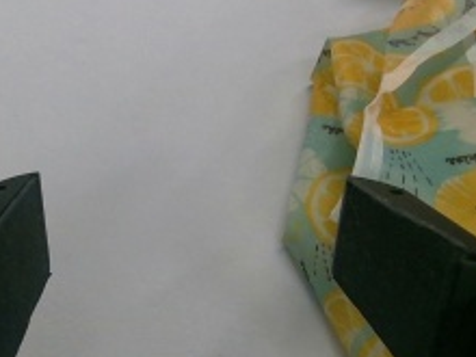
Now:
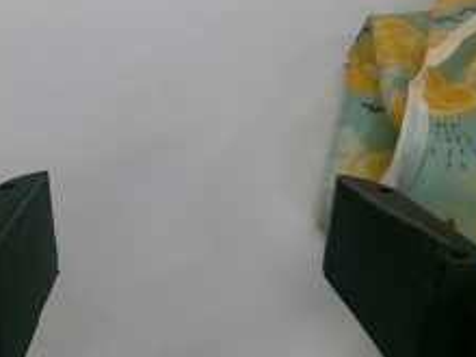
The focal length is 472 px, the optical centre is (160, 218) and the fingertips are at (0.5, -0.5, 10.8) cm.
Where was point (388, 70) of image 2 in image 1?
[344, 92]
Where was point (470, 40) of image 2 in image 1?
[424, 66]
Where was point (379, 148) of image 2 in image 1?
[338, 169]
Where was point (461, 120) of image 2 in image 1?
[412, 148]
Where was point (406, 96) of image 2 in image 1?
[362, 119]
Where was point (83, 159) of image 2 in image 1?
[56, 184]
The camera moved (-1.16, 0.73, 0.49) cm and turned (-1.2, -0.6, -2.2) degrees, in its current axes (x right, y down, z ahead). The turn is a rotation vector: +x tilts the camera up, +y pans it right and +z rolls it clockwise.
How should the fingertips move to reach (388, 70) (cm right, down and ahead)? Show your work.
Match in image 1: (344, 92)
Lens distortion: small
With the camera's turn undone = (344, 92) rotated by (1.2, 0.6, 2.2) degrees = (356, 88)
Disparity in x = 356 − 388 = -32 px
Pixels from centre = 356 − 160 = 196 px
Depth = (focal length × move right − pixels from centre × move ahead) ÷ disparity = (472 × (-1.16) − 196 × 0.49) ÷ (-32) = (-547.52 − 96.04) ÷ (-32) = -643.56 ÷ (-32) = 20.1 cm
Right of the camera = (x − centre x) × depth ÷ focal length = (388 − 160) × 20.1 ÷ 472 = 9.7 cm
Down from the camera = (y − centre y) × depth ÷ focal length = (70 − 218) × 20.1 ÷ 472 = -6.3 cm
Offset = (right, down, depth) − fingertips = (9.7, -6.3, 20.1) − (0.5, -0.5, 10.8) = (9.2, -5.8, 9.3) cm
Between the fingers? no
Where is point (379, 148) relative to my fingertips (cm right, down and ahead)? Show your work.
Match in image 1: (338, 169)
Lens distortion: small
With the camera's turn undone = (338, 169) rotated by (1.2, 0.6, 2.2) degrees = (346, 166)
Disparity in x = 346 − 379 = -33 px
Pixels from centre = 346 − 160 = 186 px
Depth = (focal length × move right − pixels from centre × move ahead) ÷ disparity = (472 × (-1.16) − 186 × 0.49) ÷ (-33) = (-547.52 − 91.14) ÷ (-33) = -638.66 ÷ (-33) = 19.4 cm
Right of the camera = (x − centre x) × depth ÷ focal length = (379 − 160) × 19.4 ÷ 472 = 9.0 cm
Down from the camera = (y − centre y) × depth ÷ focal length = (148 − 218) × 19.4 ÷ 472 = -2.9 cm
Offset = (right, down, depth) − fingertips = (9.0, -2.9, 19.4) − (0.5, -0.5, 10.8) = (8.5, -2.4, 8.6) cm
Between the fingers? no
